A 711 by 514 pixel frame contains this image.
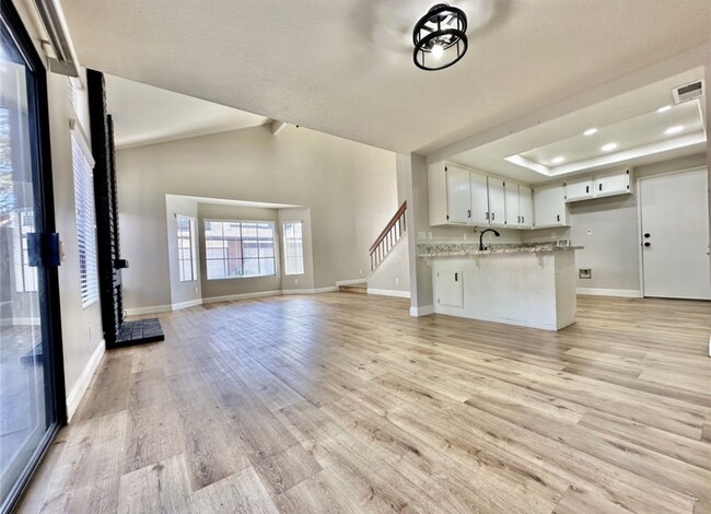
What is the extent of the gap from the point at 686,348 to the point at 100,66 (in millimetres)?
5491

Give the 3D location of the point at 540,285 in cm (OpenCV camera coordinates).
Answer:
(221, 35, 347)

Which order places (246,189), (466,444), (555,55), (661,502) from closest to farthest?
(661,502), (466,444), (555,55), (246,189)

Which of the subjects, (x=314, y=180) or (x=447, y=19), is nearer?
(x=447, y=19)

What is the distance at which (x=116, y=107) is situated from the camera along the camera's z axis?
4.39 metres

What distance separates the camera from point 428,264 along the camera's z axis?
466 cm

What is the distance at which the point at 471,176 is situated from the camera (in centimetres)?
486

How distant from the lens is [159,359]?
117 inches

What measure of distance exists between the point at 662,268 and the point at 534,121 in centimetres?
400

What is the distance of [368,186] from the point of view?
9.26 m

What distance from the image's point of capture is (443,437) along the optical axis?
4.91 feet

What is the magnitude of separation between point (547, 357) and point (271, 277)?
22.4 feet

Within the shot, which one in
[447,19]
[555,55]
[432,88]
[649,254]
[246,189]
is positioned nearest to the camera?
[447,19]

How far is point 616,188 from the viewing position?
5207 millimetres

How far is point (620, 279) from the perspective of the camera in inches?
213

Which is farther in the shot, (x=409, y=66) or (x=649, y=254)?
(x=649, y=254)

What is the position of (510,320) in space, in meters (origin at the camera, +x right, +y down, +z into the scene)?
(2.00, 0.83, 3.76)

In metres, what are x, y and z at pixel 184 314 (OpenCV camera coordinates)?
(-3.27, 1.10, 5.58)

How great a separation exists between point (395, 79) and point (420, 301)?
9.97ft

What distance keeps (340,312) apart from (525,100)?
392 cm

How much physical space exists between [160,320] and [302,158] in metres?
5.27

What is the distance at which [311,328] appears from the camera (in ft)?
13.1
